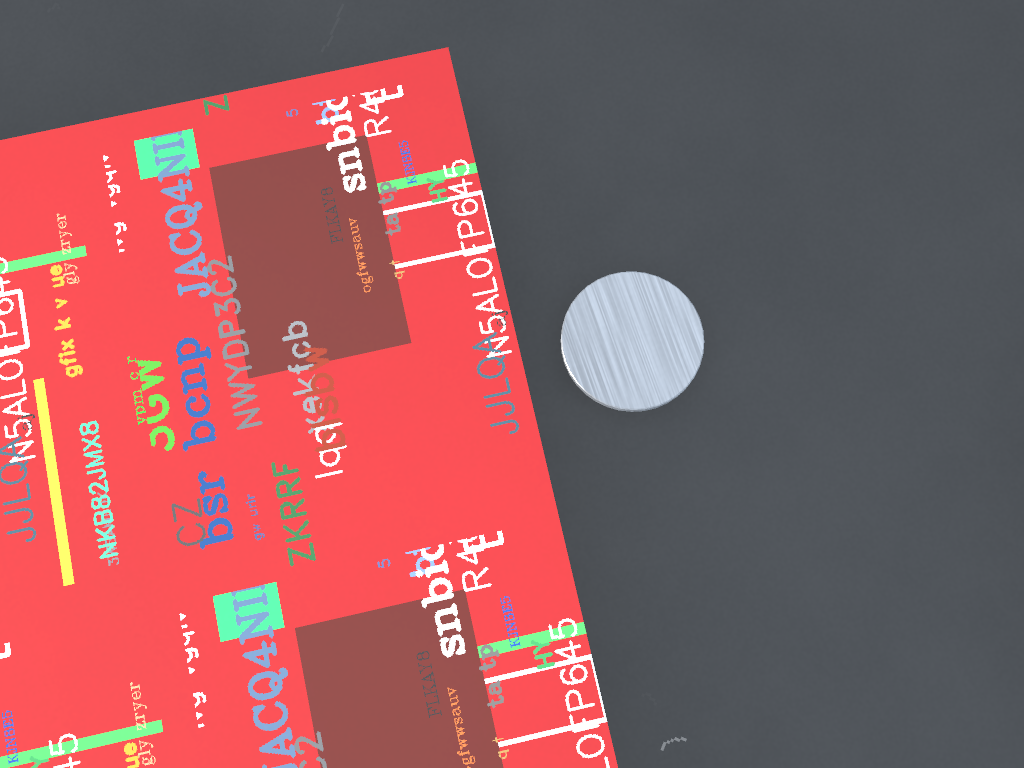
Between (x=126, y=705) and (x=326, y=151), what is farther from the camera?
(x=326, y=151)

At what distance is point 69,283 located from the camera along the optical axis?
0.703 feet

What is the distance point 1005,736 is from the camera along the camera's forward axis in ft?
0.71

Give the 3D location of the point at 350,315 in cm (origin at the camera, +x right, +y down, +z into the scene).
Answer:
(-2.7, -1.1, 21.3)

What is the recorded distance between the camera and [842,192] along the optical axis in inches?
9.33

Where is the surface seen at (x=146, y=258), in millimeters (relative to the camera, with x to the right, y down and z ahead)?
(-62, -21, 215)

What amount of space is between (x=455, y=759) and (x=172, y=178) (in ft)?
0.35

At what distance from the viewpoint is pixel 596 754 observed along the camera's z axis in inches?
7.77

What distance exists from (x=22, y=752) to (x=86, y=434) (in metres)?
0.05

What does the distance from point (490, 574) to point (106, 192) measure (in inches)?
3.64

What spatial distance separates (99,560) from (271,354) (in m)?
0.04

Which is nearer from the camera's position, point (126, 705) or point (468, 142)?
point (126, 705)

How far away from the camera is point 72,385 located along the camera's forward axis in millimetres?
210

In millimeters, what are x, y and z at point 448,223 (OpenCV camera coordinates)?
(-11, -27, 217)

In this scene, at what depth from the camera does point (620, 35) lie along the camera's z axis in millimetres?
244

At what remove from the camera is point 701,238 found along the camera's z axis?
0.23 metres

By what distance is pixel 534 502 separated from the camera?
206 mm

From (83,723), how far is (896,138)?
0.17m

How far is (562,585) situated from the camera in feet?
0.67

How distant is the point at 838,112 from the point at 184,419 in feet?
0.43
